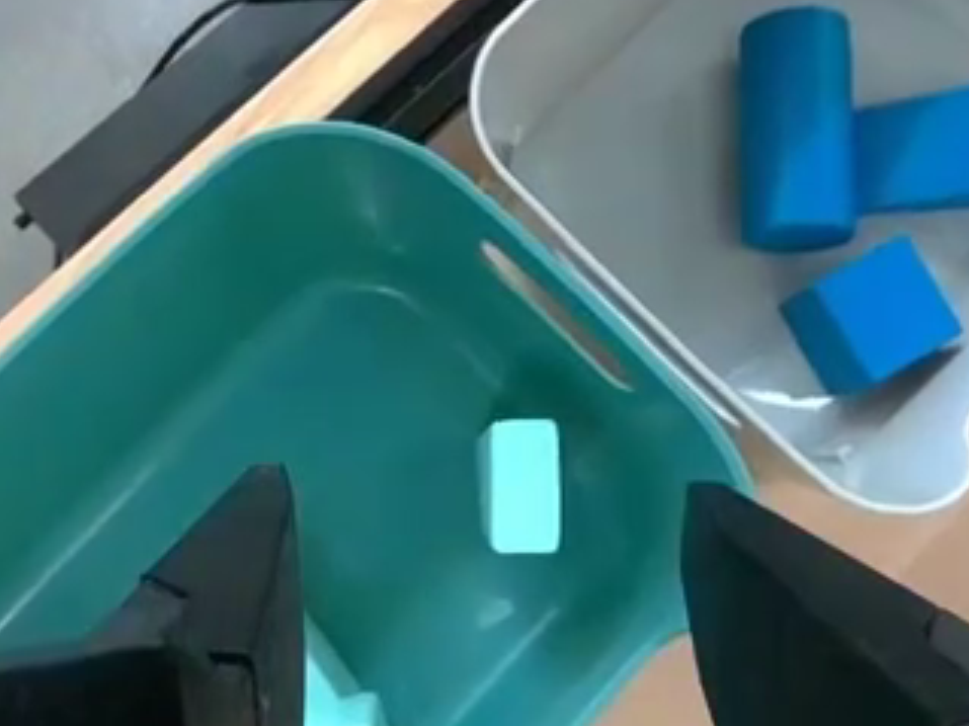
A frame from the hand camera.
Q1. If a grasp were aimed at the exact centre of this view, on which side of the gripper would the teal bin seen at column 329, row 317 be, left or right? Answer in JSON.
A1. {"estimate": "left"}

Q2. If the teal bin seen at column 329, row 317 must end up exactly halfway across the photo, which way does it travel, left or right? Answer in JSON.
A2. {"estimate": "right"}

